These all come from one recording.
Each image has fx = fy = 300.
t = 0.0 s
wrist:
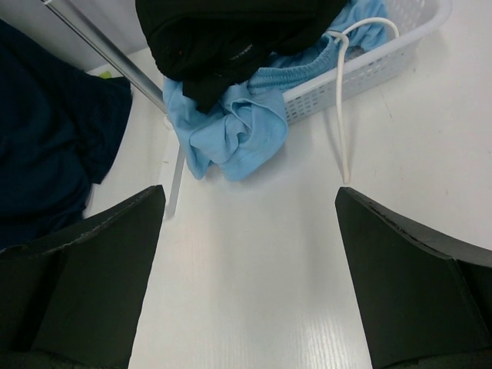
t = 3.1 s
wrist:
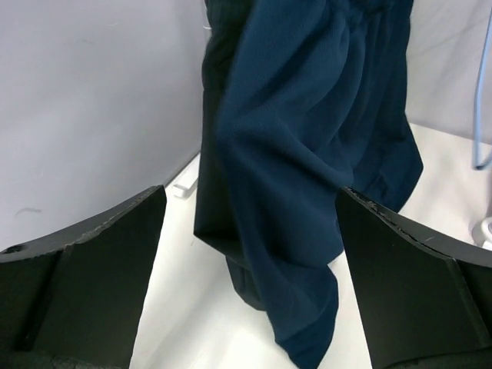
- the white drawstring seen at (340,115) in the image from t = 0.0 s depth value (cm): 35
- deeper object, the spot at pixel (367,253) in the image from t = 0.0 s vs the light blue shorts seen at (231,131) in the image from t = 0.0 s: light blue shorts seen at (231,131) in the image from t = 0.0 s
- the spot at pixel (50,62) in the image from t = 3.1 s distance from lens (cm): 40
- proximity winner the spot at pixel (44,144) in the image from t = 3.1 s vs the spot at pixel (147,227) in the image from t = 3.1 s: spot at pixel (147,227) in the image from t = 3.1 s
